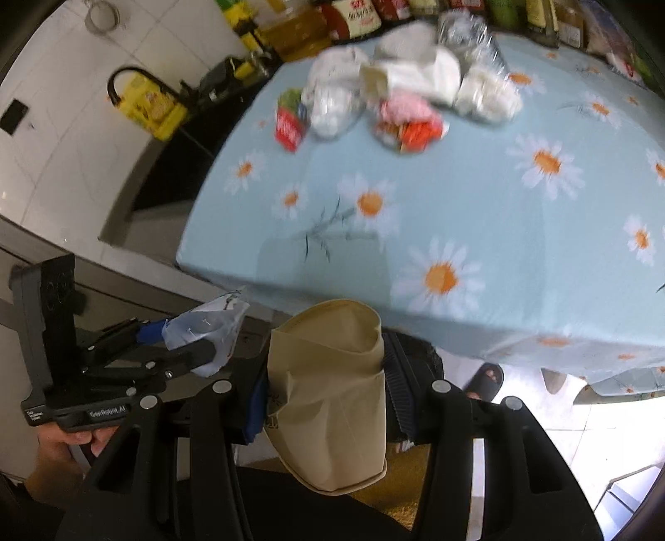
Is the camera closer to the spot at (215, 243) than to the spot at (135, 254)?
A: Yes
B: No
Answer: A
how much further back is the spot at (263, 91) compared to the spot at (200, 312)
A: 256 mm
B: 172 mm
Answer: B
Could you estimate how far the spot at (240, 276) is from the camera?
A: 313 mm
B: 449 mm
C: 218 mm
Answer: C
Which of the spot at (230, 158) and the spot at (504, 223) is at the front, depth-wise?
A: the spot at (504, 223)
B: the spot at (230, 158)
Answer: A
